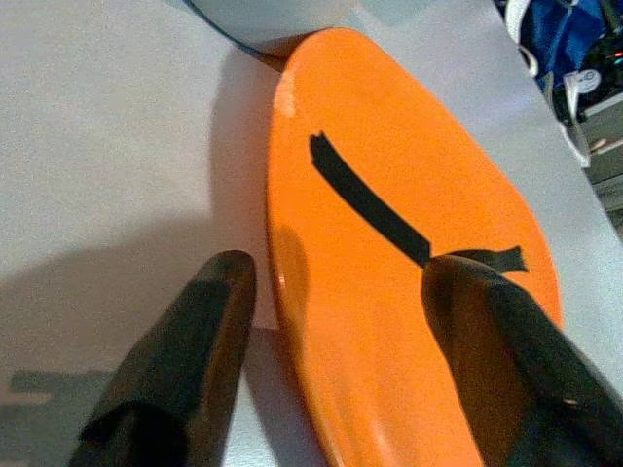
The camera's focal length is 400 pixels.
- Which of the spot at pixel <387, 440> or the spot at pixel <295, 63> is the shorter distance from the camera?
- the spot at pixel <387, 440>
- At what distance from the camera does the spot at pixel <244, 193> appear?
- 0.121 m
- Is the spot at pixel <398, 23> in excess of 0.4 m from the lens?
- no
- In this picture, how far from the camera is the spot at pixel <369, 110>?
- 0.199 m
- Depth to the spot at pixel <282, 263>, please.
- 0.113 m
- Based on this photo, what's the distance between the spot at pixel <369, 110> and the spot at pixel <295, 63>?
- 0.065 m
